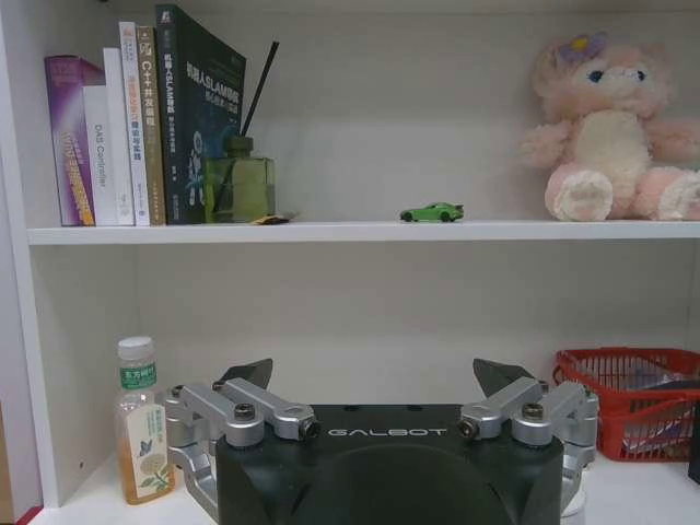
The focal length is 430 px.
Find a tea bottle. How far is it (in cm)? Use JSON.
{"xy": [143, 434], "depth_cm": 52.3}
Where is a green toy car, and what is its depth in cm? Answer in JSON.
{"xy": [432, 213], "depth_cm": 54.5}
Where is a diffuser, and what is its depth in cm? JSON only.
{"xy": [238, 181], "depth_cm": 58.4}
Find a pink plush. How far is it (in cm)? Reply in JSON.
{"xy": [607, 136], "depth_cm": 58.2}
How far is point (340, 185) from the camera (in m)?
0.71
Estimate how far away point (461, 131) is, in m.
0.70
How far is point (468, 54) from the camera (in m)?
0.68
